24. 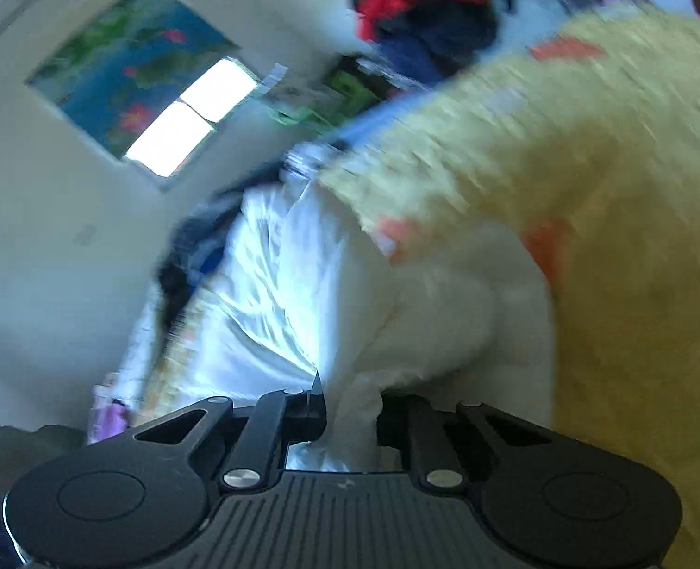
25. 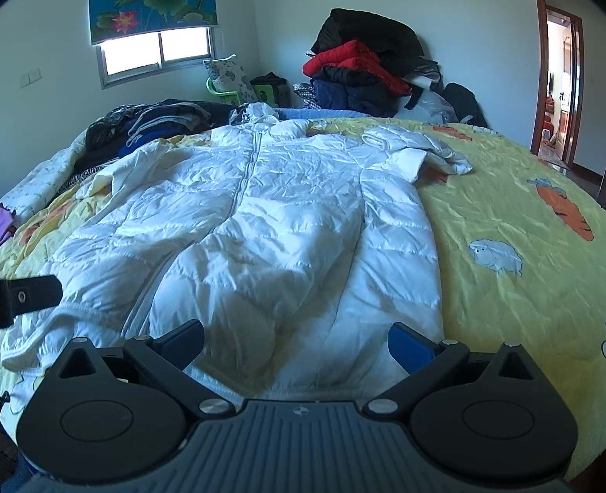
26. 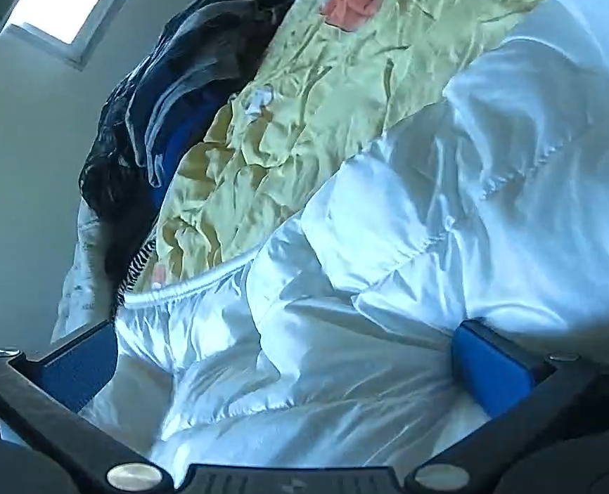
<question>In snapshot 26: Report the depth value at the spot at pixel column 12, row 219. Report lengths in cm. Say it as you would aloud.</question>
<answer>one hundred eighty-seven centimetres</answer>
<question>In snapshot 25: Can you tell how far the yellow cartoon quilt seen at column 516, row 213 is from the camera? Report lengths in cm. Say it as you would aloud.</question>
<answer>thirty-five centimetres</answer>
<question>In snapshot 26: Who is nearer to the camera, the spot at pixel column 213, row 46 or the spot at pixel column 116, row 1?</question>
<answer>the spot at pixel column 213, row 46</answer>
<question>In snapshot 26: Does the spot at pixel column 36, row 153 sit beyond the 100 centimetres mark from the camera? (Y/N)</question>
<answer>Y</answer>
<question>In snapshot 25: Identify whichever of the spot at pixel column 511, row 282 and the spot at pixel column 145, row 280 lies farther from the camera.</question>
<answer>the spot at pixel column 511, row 282</answer>
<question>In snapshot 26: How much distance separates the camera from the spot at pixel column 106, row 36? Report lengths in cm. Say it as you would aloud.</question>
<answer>one hundred ninety-three centimetres</answer>
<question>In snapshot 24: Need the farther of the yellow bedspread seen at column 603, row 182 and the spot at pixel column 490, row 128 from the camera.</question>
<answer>the spot at pixel column 490, row 128</answer>
